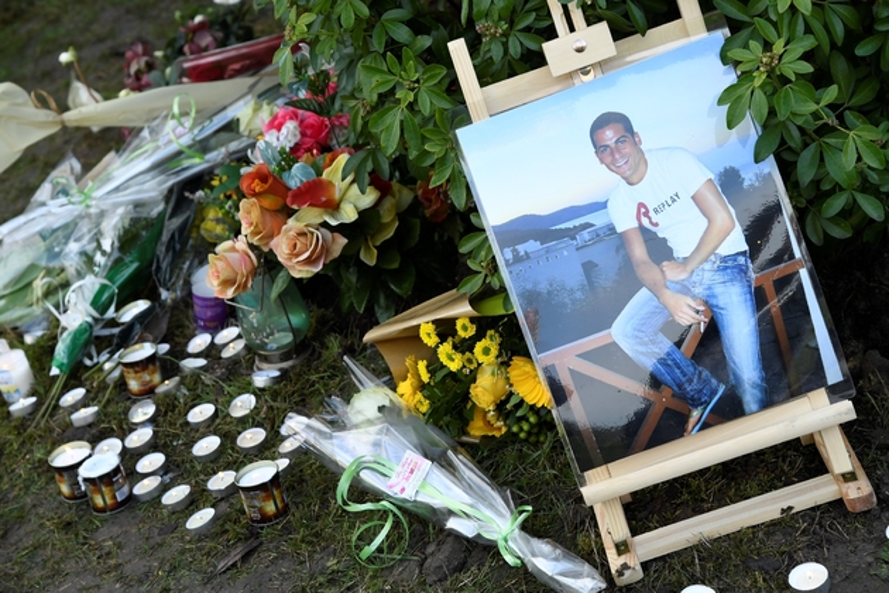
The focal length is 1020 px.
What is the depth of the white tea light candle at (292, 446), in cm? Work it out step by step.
Edge pixels: (279, 454), (301, 441)
Actual span ~ 6.1 cm
Span in the image = sqrt((301 - 279)**2 + (454 - 441)**2) = 26 px
Distance from the camera = focal length * actual span / span in the image = 1020 * 6.1 / 26 = 239.3 cm
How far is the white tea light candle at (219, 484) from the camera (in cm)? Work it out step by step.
Edge pixels: (206, 487), (236, 487)
Actual span ~ 6.9 cm
Span in the image = 236 - 206 = 30 px
Distance from the camera = focal length * actual span / span in the image = 1020 * 6.9 / 30 = 234.6 cm
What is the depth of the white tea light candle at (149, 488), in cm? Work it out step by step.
Edge pixels: (132, 494), (163, 483)
Actual span ~ 7.9 cm
Span in the image = sqrt((163 - 132)**2 + (494 - 483)**2) = 33 px
Distance from the camera = focal length * actual span / span in the image = 1020 * 7.9 / 33 = 244.2 cm
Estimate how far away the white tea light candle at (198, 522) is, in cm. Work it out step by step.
Edge pixels: (186, 529), (215, 510)
Actual span ~ 7.8 cm
Span in the image = sqrt((215 - 186)**2 + (529 - 510)**2) = 35 px
Distance from the camera = focal length * actual span / span in the image = 1020 * 7.8 / 35 = 227.3 cm
